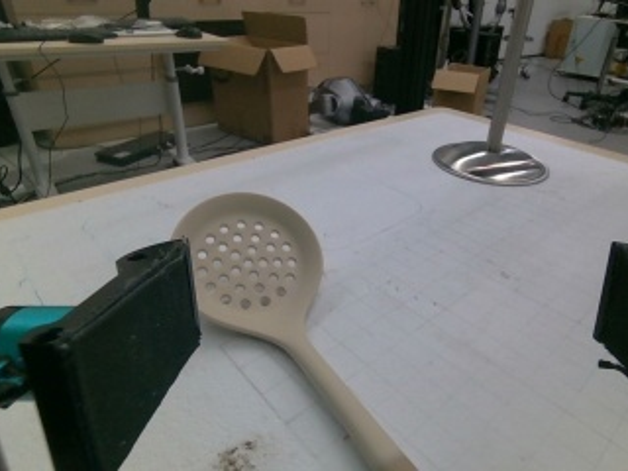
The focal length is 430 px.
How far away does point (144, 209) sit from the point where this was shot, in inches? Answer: about 16.9 in
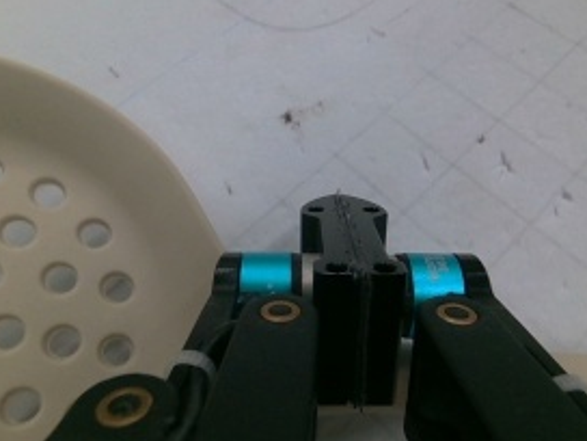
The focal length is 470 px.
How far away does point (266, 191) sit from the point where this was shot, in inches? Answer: about 4.8 in
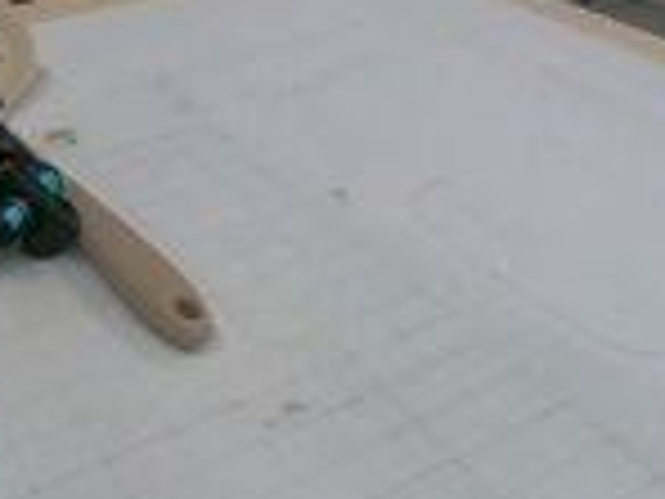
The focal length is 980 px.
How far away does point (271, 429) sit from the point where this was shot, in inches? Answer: about 12.9 in
